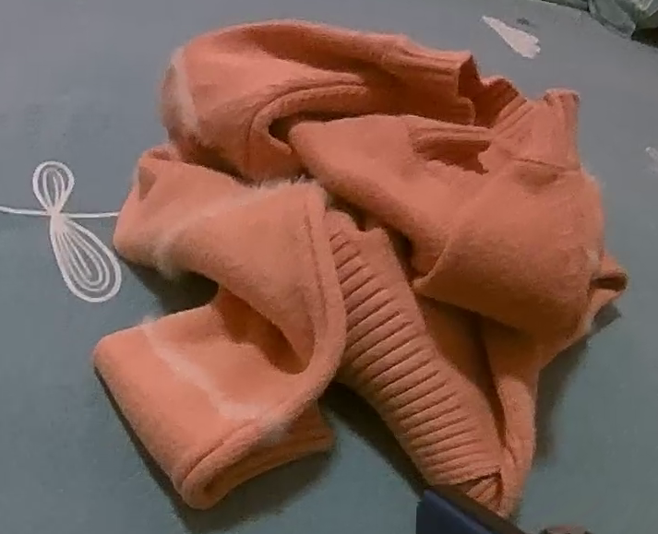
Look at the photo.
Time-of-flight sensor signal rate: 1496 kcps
### Can you tell if the spot at (607,92) is more than 30 cm away from the camera? Reply YES or NO.
YES

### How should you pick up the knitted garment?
I should pinch a thick fold of the fabric and lift it slowly so it doesn't snag or stretch.

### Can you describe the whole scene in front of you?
A soft orange knitted garment with ribbed parts and pale fuzzy stripes lies in a loose heap. Under it is a blue-grey surface decorated with white looped lines and small white shapes. A dark object pokes in at the bottom edge, and something greenish is partly visible in the top right corner.

### The orange sweater at pixel (362,249): more than 50 cm from the lens or not? Reply YES or NO.
NO

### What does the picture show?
It shows a crumpled orange knitted garment lying on a blue-grey surface with white printed designs.

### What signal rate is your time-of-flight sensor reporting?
My time-of-flight sensor is reporting a signal rate of 1496 kcps.

### How far are the orange sweater at pixel (362,249) and the spot at (202,530) from each other?
Roughly 14.0 cm

### Of the two, the spot at (267,361) and the spot at (127,489), which one is farther back?
The spot at (267,361)

